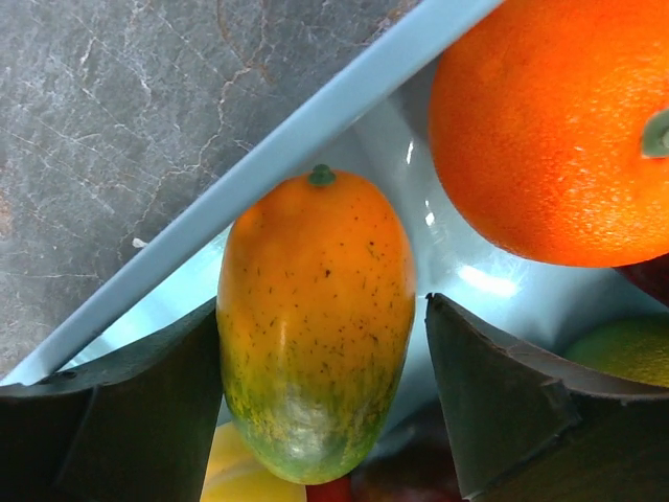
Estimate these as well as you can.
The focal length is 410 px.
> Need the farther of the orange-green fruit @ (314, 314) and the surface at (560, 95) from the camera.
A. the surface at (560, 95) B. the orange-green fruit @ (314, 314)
B
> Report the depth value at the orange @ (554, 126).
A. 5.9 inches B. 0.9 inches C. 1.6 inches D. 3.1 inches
D
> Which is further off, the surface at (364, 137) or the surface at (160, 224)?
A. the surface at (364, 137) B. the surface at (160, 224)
B
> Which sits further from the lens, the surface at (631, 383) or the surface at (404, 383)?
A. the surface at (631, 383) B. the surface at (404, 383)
B
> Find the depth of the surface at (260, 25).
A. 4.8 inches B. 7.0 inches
A
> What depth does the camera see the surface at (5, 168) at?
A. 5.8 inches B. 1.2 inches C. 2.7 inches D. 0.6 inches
A
